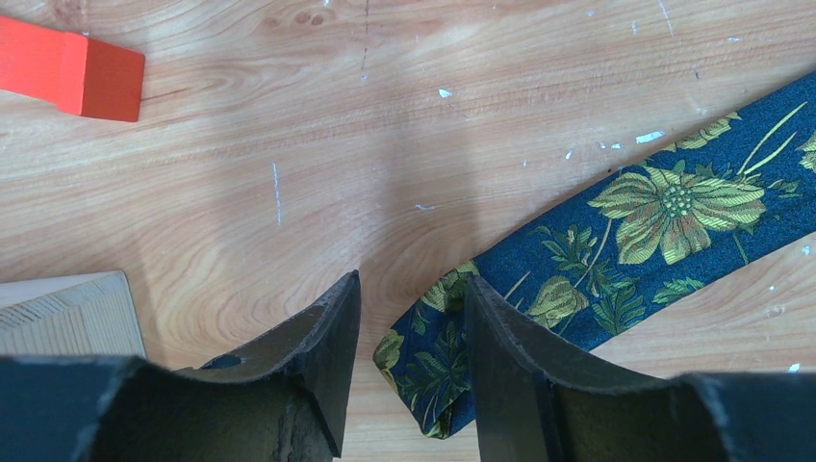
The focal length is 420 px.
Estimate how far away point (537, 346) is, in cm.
8.5
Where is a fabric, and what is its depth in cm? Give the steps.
Pixel: (703, 207)
Opposite edges: (581, 193), (649, 315)
Apparent span = sqrt((649 - 581)**2 + (315 - 193)**2) = 140 px
Physical span ~ 4.7 cm
Depth = focal length * physical span / apparent span = 420 * 4.7 / 140 = 14.1 cm
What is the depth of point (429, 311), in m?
0.15
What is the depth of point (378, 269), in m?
0.16
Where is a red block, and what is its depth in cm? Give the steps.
Pixel: (63, 67)
Opposite edges: (59, 107), (77, 33)
Apparent span = sqrt((77 - 59)**2 + (107 - 33)**2) = 76 px
Physical span ~ 2.4 cm
Depth = focal length * physical span / apparent span = 420 * 2.4 / 76 = 13.3 cm
